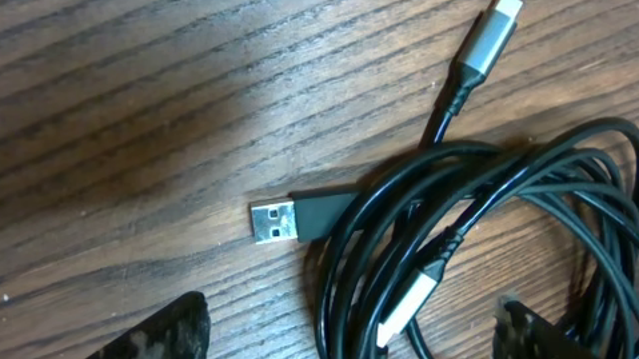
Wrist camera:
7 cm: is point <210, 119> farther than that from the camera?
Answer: yes
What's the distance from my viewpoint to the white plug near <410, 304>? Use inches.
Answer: about 5.2 in
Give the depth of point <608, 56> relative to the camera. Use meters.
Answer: about 0.155 m
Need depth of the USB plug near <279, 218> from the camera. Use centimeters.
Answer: about 13.4 cm
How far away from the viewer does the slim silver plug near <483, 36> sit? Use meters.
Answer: about 0.134 m
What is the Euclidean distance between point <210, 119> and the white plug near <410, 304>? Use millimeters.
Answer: about 81 mm
